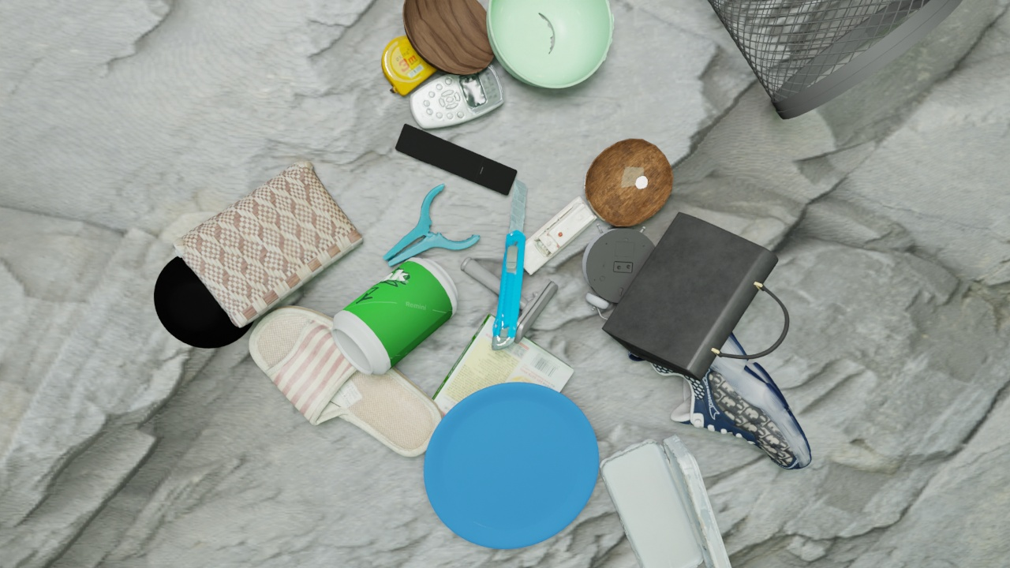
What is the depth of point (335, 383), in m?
0.863
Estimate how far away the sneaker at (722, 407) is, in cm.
94.8
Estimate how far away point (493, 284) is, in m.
0.882
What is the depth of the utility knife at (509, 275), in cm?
88.1
